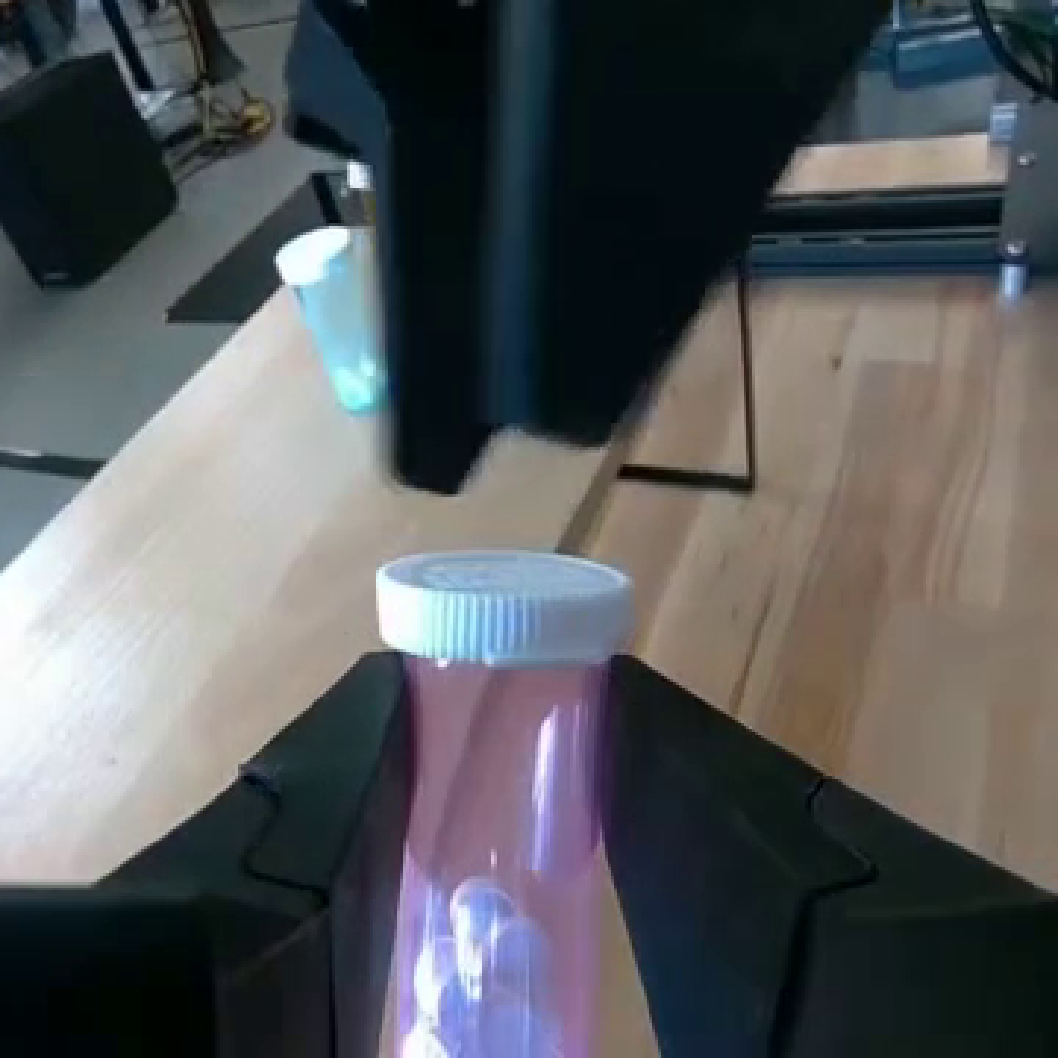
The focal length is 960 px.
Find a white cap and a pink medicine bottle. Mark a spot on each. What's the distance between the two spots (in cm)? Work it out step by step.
White cap: at (501, 612), depth ~ 10.0 cm
Pink medicine bottle: at (501, 794), depth ~ 10.5 cm
Offset in the image plane ~ 2.0 cm
Depth offset = 10.5 - 10.0 = 0.5 cm
Total distance = sqrt(offset in the image plane**2 + depth offset**2) = sqrt(2.0**2 + 0.5**2) = 2.1 cm
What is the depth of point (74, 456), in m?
2.437
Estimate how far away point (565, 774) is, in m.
0.106
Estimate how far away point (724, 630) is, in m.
0.427
